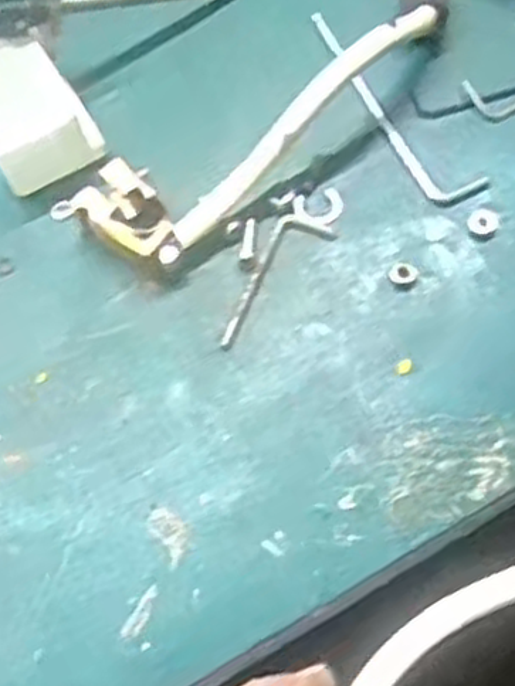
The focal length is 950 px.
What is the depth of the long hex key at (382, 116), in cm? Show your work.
Opposite edges: (310, 16), (487, 190)
Physical span ≈ 9.2 cm
Span in the image = √((487 - 310)² + (190 - 16)²) = 248 px
Depth = focal length · physical span / span in the image = 950 · 9.2 / 248 = 35.2 cm
